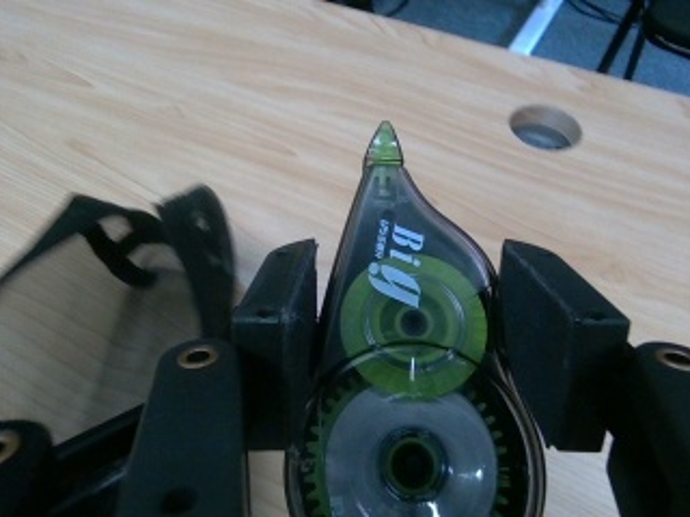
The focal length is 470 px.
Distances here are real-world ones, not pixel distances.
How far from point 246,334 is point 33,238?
0.846 ft

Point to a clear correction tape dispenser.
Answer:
(406,324)

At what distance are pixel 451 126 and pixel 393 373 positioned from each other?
27.0 centimetres

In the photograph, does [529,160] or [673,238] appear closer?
[673,238]

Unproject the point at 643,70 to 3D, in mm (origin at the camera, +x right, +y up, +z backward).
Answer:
(829, 523, -1260)

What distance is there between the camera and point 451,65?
1.199 feet

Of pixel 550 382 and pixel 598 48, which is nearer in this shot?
pixel 550 382

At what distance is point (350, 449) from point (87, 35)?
444mm

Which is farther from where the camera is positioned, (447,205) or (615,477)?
(447,205)

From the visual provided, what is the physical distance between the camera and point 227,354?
0.227ft

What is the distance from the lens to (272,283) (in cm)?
8.3

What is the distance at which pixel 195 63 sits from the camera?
37.4cm

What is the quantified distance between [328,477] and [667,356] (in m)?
0.058

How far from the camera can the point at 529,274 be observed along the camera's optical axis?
0.085 m

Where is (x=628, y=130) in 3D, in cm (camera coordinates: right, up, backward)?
(19.7, 8.9, -31.6)

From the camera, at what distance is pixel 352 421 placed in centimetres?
8.5

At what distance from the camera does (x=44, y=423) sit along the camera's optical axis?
0.686 feet

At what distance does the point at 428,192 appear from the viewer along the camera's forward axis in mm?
285
